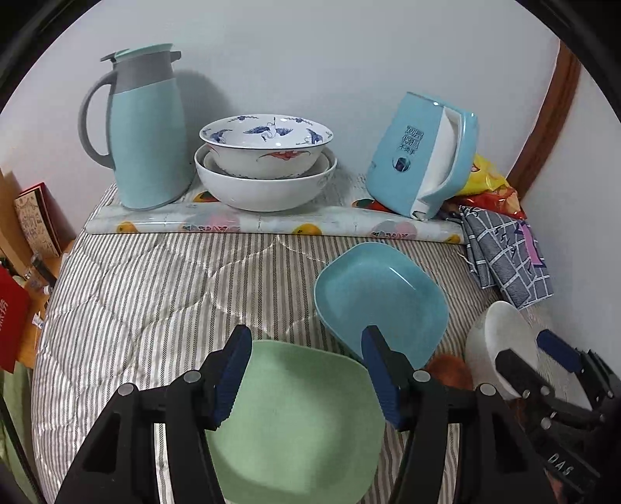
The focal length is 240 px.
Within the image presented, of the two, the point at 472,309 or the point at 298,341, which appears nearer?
the point at 298,341

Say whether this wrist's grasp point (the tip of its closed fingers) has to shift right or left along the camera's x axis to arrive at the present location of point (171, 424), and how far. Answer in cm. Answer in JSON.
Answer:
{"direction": "left", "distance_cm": 3.9}

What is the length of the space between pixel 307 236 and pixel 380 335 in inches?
8.63

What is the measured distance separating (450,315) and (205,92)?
501 mm

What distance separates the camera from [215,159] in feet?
0.846

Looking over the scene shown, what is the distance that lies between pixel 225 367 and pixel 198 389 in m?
0.014

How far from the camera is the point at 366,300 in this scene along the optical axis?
0.839ft

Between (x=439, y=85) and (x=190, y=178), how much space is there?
1.613 feet

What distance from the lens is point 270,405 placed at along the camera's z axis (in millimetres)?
174

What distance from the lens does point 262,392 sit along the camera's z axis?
0.583ft

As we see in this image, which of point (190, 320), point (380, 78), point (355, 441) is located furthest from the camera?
point (380, 78)

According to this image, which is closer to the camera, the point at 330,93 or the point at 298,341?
the point at 298,341

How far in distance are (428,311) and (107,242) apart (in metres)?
0.431

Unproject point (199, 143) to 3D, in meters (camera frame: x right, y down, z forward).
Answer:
(-0.193, -0.227, 0.354)

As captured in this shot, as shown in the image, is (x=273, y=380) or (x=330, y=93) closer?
(x=273, y=380)

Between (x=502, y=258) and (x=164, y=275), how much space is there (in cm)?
46.4

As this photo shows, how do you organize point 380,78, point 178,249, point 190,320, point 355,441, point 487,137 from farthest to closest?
point 487,137, point 380,78, point 178,249, point 190,320, point 355,441

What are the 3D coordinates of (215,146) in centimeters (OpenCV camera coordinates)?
(-10.4, -14.0, 23.1)

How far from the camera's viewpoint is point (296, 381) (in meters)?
0.179

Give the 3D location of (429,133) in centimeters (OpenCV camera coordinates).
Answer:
(17.1, -19.0, 26.2)

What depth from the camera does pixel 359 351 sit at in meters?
0.197

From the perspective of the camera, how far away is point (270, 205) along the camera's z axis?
272mm

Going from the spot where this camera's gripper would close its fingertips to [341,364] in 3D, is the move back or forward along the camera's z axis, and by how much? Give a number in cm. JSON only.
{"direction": "forward", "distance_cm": 4.7}

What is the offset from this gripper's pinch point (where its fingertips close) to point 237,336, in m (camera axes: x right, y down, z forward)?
(-0.031, -0.005, -0.028)

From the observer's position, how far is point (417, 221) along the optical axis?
325 millimetres

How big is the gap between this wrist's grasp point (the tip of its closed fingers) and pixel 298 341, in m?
0.100

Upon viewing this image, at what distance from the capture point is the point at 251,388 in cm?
17.8
